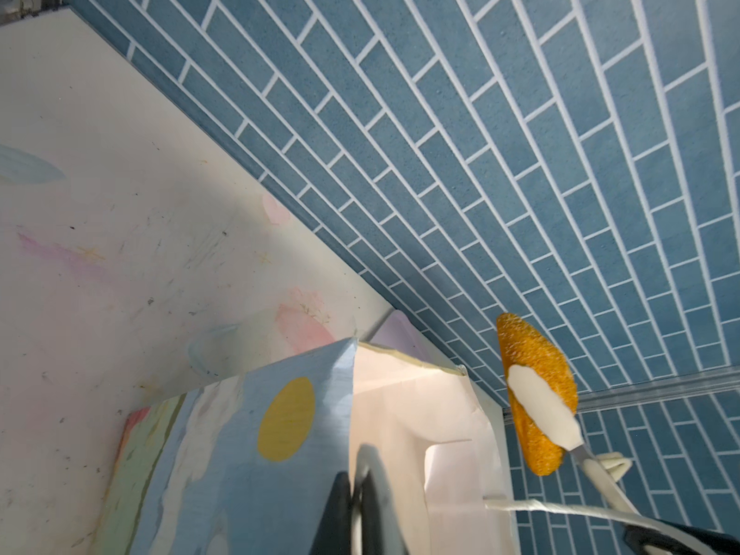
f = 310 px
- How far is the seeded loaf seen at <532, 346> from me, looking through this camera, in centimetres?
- It's 35.9cm away.
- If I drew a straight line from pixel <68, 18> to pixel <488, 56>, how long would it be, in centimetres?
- Straight line: 50.6cm.
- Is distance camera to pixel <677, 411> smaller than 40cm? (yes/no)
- No.
